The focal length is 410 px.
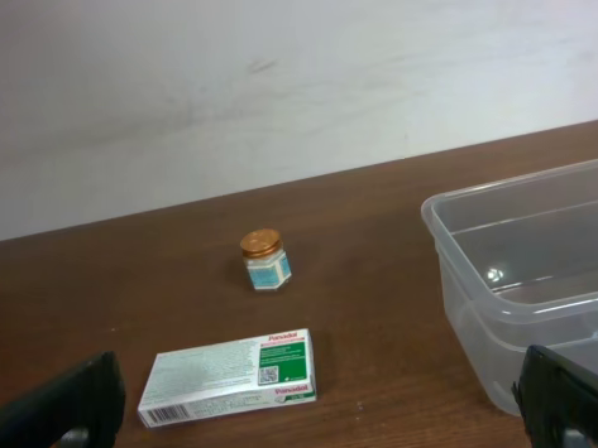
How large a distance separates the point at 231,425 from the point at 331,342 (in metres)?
0.098

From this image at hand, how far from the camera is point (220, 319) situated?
0.391m

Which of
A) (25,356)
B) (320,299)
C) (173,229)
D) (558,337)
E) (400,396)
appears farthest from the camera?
(173,229)

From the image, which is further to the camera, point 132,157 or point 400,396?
point 132,157

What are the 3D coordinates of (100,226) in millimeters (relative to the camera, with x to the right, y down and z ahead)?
(-303, 4, 648)

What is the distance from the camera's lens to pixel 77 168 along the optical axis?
0.638 metres

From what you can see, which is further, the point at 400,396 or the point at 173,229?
the point at 173,229

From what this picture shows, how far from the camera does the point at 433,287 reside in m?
0.364

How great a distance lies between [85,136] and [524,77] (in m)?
0.638

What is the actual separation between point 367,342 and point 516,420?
118 millimetres

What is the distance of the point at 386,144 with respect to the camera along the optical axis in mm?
613

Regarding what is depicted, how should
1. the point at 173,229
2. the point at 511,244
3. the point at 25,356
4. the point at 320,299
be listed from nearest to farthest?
the point at 511,244 < the point at 320,299 < the point at 25,356 < the point at 173,229

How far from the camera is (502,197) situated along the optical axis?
28.1 cm

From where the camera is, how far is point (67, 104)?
593mm

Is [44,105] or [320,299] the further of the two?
[44,105]

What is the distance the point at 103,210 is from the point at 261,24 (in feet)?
1.239

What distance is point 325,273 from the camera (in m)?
0.416

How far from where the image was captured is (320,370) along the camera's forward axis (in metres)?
0.314

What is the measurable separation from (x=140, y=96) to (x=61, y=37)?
0.383ft

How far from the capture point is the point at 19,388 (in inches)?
14.69

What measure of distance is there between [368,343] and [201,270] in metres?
0.227

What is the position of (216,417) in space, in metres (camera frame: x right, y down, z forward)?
(-0.059, 0.140, 0.299)

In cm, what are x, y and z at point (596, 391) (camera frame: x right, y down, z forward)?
(5.2, 2.9, 6.7)
